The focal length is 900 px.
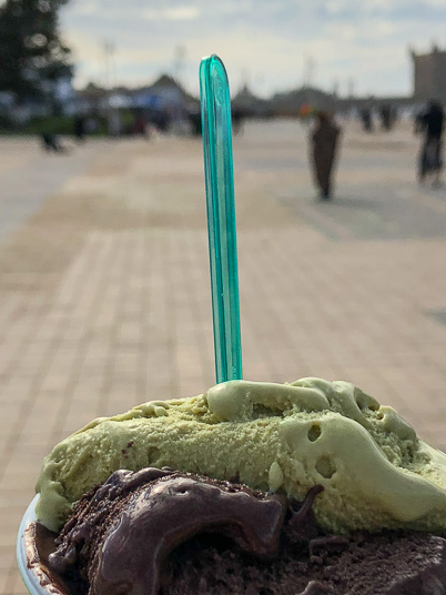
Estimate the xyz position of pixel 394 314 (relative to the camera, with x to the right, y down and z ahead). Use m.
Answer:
(1.48, 0.15, 7.71)

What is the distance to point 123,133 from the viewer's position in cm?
4833

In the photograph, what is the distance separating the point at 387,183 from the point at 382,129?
2924 cm

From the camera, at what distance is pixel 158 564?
112 centimetres

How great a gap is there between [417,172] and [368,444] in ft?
69.1

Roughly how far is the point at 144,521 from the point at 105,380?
4974 millimetres

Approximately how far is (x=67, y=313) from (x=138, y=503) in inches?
275

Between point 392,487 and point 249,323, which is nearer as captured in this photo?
point 392,487

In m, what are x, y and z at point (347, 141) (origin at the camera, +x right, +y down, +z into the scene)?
(5.29, -6.60, 37.92)

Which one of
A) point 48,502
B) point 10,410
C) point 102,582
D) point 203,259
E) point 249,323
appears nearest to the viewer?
point 102,582

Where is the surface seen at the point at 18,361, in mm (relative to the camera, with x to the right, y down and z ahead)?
(-1490, 464, 6596)

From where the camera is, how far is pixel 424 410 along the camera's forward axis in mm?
5318

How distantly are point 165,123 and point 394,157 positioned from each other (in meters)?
24.4

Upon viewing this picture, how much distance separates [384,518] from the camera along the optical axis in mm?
1246

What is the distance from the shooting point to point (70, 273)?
9.92m

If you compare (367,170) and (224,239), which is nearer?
(224,239)

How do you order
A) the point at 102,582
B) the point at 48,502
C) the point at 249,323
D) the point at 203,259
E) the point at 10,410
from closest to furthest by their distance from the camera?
the point at 102,582 → the point at 48,502 → the point at 10,410 → the point at 249,323 → the point at 203,259

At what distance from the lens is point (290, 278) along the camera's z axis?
931cm

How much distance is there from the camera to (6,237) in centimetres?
1283

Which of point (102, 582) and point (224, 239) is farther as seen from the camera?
point (224, 239)

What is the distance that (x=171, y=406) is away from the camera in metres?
1.44

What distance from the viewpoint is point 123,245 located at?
38.4ft

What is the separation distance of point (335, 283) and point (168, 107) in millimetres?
47567
